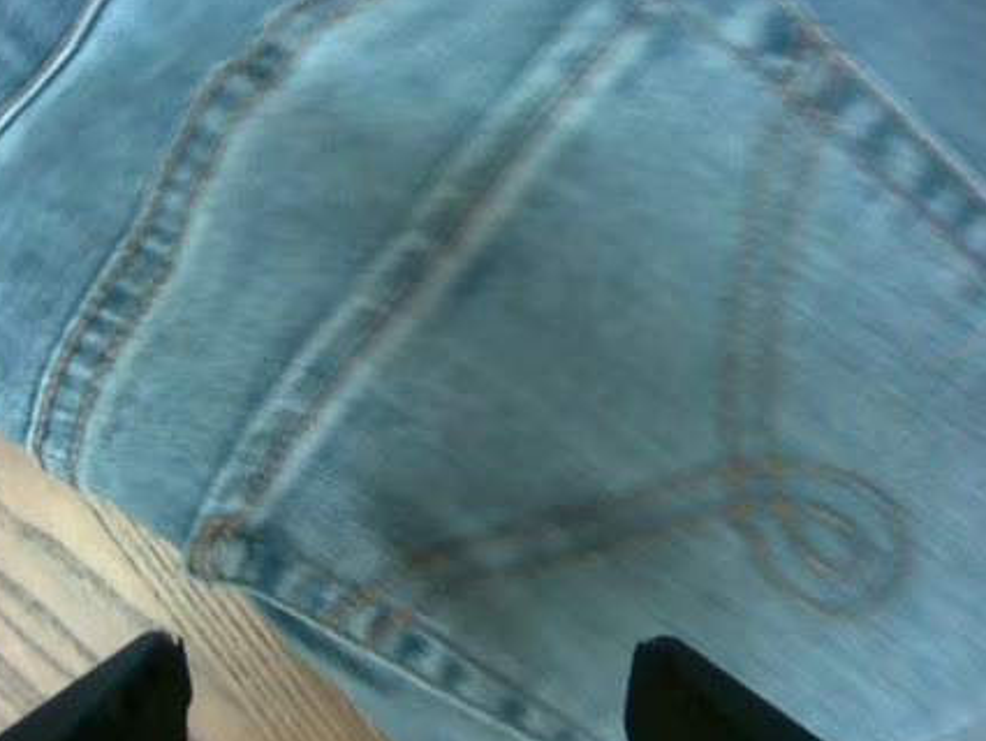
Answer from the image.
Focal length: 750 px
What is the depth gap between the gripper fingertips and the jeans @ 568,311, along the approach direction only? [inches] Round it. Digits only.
4
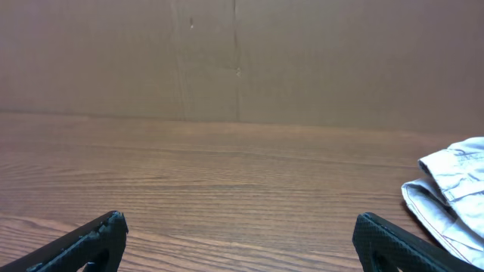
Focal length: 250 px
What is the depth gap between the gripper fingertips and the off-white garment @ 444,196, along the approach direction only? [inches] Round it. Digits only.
7
